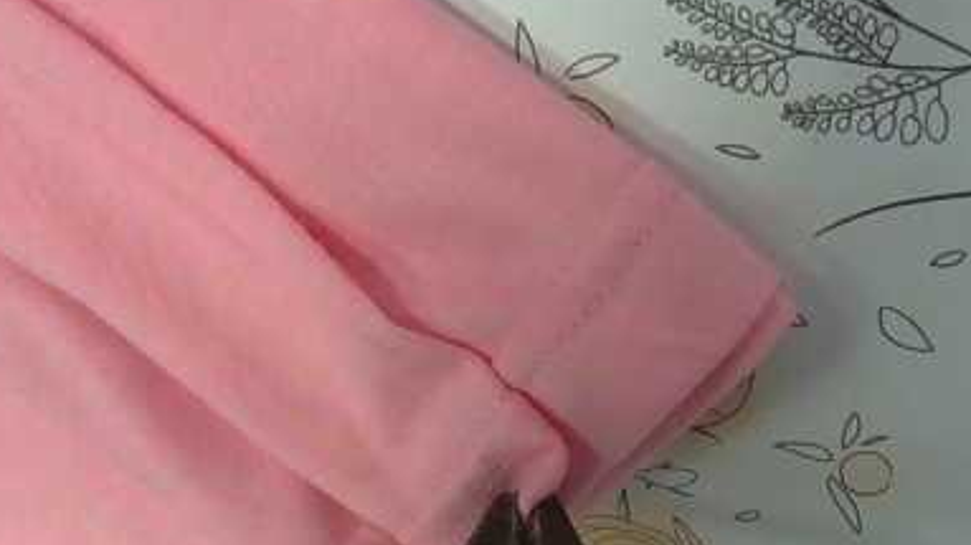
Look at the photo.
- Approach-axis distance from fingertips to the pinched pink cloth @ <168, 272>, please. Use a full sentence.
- Along the tool axis, the pinched pink cloth @ <168, 272> sits beyond the tool tip by 0.028 m.
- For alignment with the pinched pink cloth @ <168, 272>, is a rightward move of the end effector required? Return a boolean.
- False
